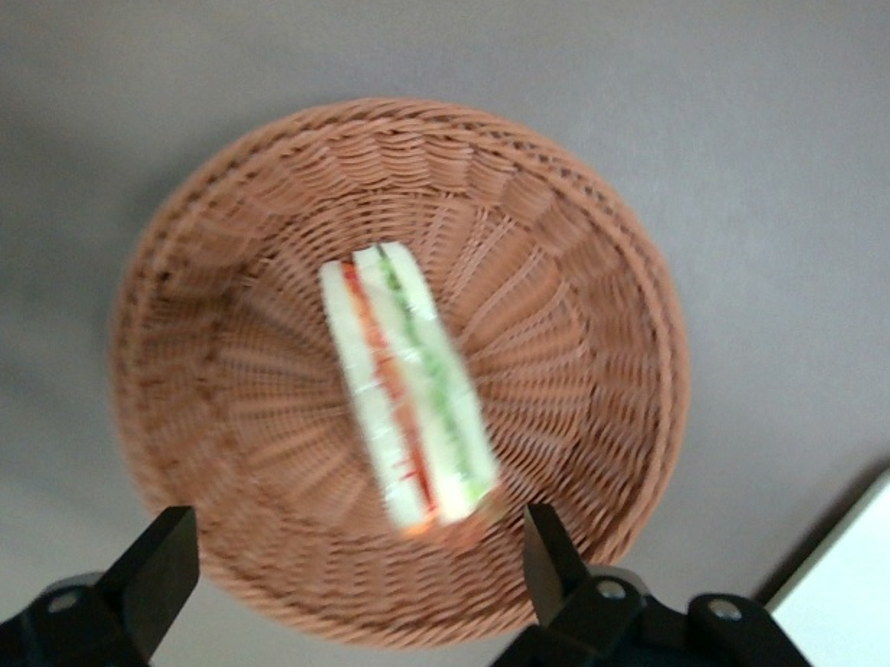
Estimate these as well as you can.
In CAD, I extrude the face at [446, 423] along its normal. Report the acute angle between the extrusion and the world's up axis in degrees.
57°
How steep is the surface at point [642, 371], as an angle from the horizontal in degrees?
61°
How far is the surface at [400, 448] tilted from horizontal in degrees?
47°
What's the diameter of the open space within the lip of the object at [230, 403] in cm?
27.1 cm
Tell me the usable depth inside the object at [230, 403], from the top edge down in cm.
4.2 cm
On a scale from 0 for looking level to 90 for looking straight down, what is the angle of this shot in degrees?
74°
